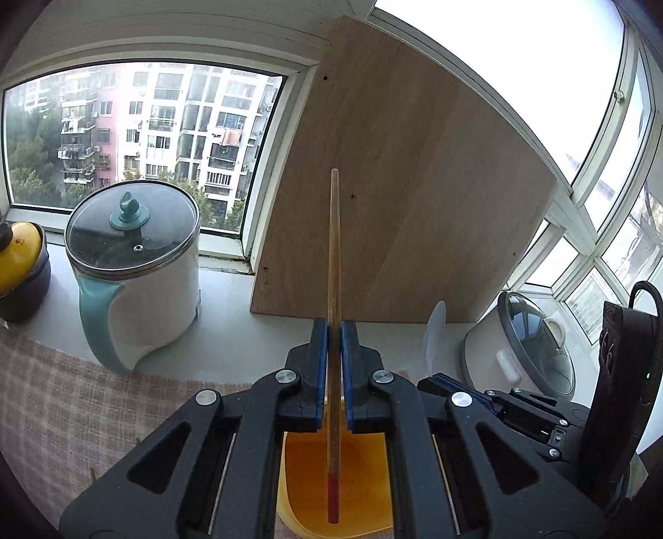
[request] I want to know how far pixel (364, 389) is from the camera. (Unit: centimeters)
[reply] about 8 cm
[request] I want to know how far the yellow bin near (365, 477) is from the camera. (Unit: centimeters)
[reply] about 23 cm
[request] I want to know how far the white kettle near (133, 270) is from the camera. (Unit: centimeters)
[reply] about 17 cm
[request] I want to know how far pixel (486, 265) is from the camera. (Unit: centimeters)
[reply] about 45 cm
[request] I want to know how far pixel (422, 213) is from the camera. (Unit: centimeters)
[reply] about 34 cm
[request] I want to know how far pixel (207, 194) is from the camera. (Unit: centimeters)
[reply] about 38 cm
